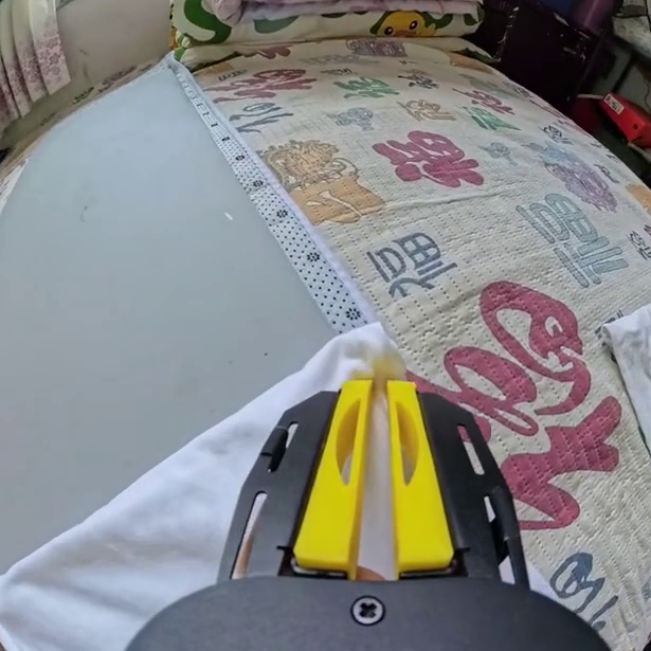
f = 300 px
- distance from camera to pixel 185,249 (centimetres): 22
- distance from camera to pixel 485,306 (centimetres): 21
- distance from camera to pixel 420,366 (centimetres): 18
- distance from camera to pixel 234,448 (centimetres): 15
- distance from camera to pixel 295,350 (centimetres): 18
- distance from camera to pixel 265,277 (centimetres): 21
